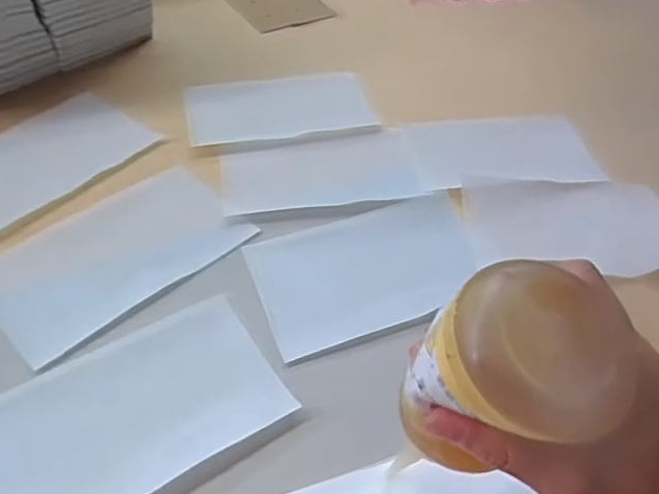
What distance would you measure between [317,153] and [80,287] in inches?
8.96

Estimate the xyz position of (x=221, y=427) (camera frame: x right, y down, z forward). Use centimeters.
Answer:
(-6.3, 10.7, 36.8)

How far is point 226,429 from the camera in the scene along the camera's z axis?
14.45 inches

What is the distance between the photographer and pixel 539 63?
63.8 cm

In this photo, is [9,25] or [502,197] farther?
[9,25]

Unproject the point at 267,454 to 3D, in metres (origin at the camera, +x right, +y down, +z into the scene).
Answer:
(-0.036, 0.123, 0.367)

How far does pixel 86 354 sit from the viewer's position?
398 mm

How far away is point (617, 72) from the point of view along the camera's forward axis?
1.985ft

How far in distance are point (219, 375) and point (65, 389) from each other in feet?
0.30

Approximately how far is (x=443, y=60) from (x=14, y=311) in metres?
0.51

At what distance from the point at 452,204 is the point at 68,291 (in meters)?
0.30

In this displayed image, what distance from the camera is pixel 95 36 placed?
61.1 cm

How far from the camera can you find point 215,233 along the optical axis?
0.47m

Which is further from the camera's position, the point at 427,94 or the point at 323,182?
the point at 427,94

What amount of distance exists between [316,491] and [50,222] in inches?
11.22

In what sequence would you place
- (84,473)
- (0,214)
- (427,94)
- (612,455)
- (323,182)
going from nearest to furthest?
(612,455) < (84,473) < (0,214) < (323,182) < (427,94)

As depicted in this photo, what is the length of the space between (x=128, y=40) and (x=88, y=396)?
41.6 centimetres

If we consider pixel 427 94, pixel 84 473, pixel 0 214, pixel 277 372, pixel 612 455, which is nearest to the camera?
pixel 612 455

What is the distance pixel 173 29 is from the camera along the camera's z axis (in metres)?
0.68

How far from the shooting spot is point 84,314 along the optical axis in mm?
415

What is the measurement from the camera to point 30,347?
39.7cm

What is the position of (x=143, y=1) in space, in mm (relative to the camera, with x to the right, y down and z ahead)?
(-195, -259, 622)

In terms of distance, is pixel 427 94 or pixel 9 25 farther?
pixel 427 94
